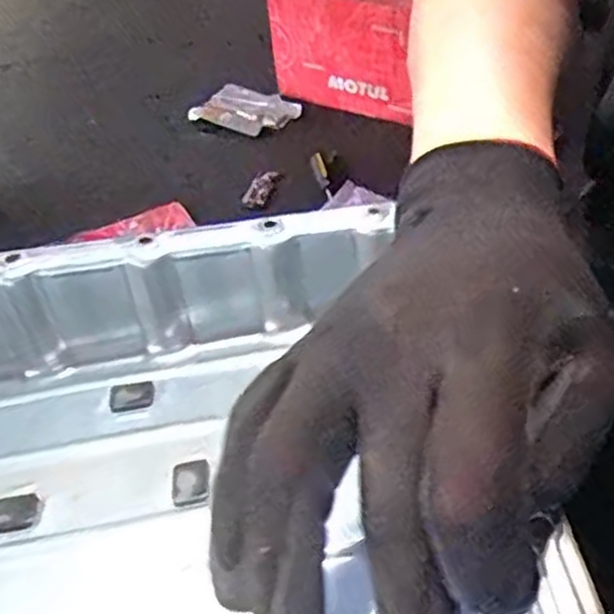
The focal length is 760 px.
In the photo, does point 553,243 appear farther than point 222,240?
No

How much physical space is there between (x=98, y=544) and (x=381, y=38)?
3.617 ft

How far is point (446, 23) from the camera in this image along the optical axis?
13.95 inches

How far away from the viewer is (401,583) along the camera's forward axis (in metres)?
0.184

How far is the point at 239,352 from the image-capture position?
391mm

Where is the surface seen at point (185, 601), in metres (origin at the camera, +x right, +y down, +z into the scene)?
(-0.044, 0.107, 0.291)

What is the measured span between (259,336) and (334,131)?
1.024 metres

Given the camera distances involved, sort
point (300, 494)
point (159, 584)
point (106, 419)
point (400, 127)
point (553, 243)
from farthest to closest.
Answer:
point (400, 127) → point (106, 419) → point (159, 584) → point (553, 243) → point (300, 494)

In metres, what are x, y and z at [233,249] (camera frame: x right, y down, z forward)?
(-0.035, -0.028, 0.370)

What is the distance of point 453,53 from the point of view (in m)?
0.347

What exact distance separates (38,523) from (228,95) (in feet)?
3.900

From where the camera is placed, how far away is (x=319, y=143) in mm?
1342

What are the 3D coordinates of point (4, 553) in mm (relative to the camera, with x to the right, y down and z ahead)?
(-120, 98, 326)

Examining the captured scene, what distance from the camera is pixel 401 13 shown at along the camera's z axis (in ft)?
4.129

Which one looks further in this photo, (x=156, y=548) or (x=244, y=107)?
(x=244, y=107)

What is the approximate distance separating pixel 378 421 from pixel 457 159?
0.419 feet

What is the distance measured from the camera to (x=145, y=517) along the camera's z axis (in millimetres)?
326

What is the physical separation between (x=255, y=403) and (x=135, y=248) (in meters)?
0.177

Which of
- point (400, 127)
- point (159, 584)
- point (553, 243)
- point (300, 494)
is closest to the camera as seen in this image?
point (300, 494)

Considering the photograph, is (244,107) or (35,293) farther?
(244,107)

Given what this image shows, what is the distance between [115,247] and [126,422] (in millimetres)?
83

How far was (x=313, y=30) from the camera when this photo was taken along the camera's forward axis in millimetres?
1326

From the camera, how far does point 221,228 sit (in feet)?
1.237
